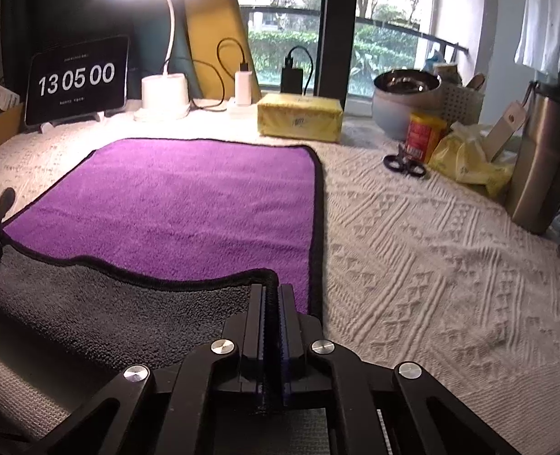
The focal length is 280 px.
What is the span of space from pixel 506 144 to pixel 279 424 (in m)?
0.371

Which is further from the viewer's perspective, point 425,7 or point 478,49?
point 425,7

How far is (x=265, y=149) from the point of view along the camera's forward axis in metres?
0.346

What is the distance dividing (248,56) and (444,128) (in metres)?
0.365

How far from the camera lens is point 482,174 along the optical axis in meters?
0.281

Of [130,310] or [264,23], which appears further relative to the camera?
[264,23]

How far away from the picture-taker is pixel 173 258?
0.595ft

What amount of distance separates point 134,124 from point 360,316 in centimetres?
47.6

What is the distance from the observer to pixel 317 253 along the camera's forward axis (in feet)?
0.650

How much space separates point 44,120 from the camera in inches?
15.92

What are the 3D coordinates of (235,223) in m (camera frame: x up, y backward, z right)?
(0.003, -0.218, -0.035)

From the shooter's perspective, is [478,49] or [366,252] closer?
[366,252]

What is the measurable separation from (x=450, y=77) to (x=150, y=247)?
524mm

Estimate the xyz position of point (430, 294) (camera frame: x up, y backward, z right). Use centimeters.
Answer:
(-4.7, -17.2, 10.4)

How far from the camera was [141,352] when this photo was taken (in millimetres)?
110

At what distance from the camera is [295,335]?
85 millimetres

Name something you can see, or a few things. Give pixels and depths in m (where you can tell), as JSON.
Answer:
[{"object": "metal tumbler", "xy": [547, 166]}, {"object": "steel bowl", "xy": [406, 91]}, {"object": "lit desk lamp", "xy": [164, 95], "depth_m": 0.457}, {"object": "yellow tissue pack", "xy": [300, 117], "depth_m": 0.371}, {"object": "red can", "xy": [424, 136], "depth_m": 0.339}]

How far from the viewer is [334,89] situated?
592mm
